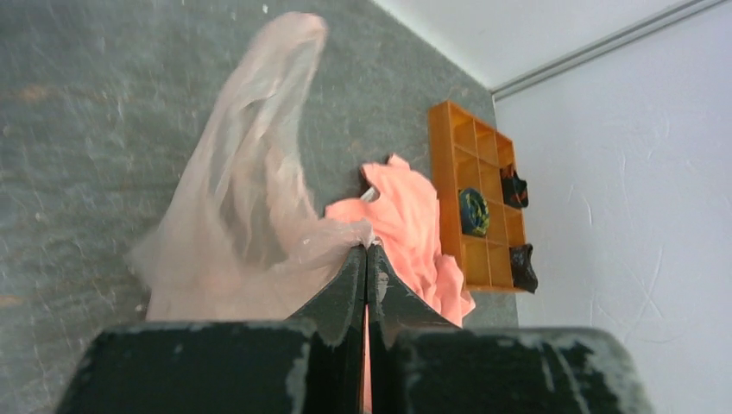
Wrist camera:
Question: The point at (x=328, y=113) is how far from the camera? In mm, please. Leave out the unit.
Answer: 539

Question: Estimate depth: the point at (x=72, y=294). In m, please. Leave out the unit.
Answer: 0.300

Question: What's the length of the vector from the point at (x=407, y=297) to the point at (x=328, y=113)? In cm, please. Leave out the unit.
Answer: 48.0

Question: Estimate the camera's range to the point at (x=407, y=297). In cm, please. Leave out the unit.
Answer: 9.2

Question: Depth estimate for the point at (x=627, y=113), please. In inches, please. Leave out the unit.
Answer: 30.1

